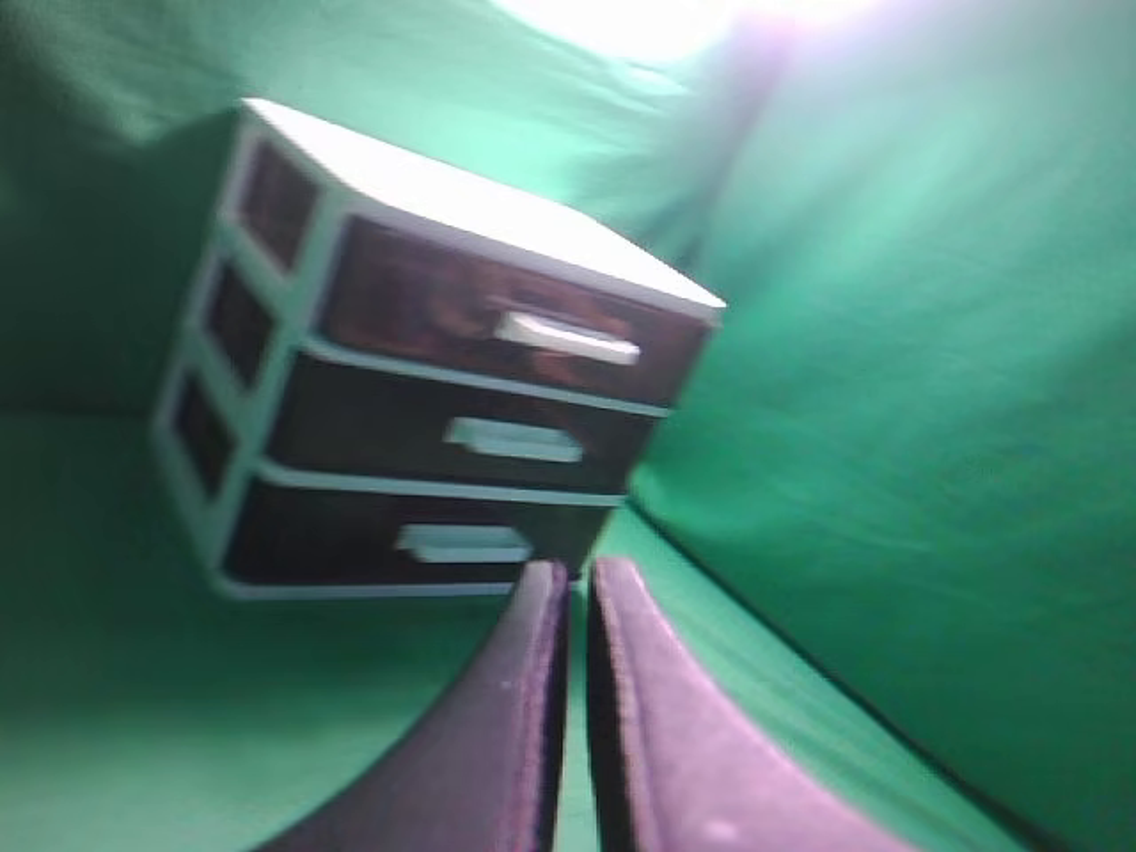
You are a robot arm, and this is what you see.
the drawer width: 7.8 cm
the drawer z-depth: 56.7 cm
